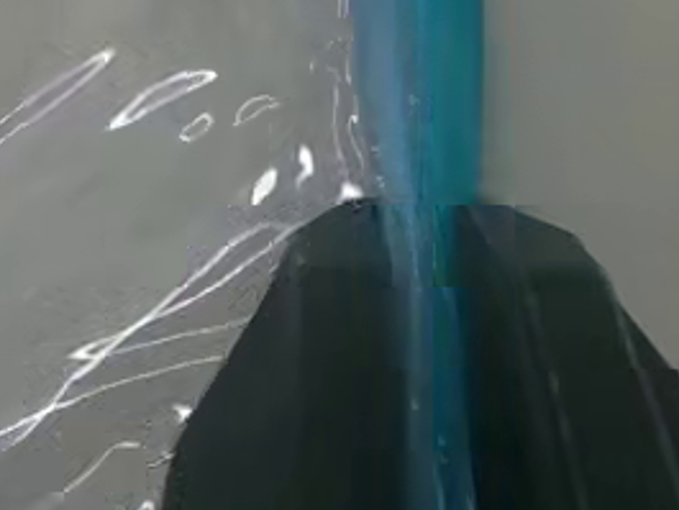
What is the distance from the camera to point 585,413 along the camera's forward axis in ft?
0.215

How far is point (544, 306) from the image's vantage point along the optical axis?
0.074 metres

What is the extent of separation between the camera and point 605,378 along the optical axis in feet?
0.226

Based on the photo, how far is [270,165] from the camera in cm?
11.7

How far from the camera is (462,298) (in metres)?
0.080

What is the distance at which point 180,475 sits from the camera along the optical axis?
0.218ft

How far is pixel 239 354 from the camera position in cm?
7.2

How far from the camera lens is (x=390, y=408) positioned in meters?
0.066
